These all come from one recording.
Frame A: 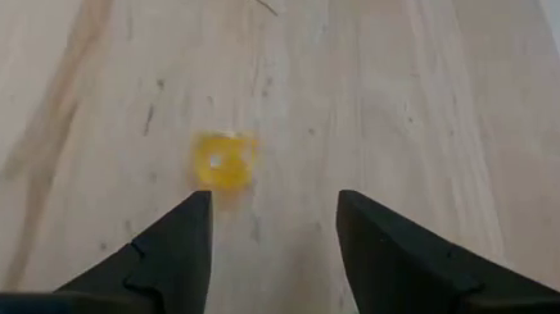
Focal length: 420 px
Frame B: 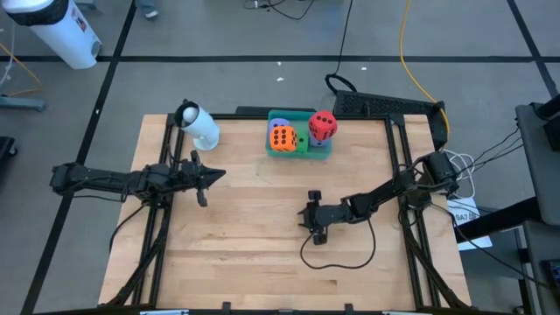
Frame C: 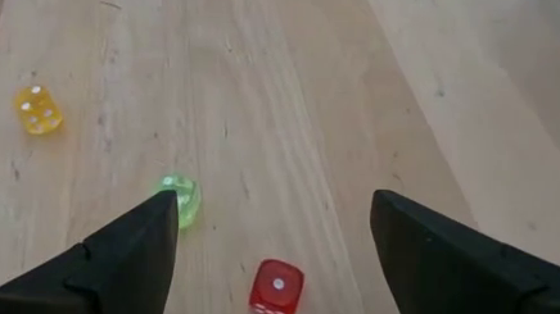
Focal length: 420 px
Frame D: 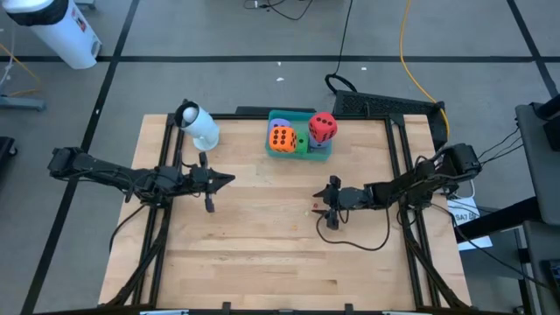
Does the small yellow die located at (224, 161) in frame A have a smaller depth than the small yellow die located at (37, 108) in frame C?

Yes

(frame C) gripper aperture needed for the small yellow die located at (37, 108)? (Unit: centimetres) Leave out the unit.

1.4

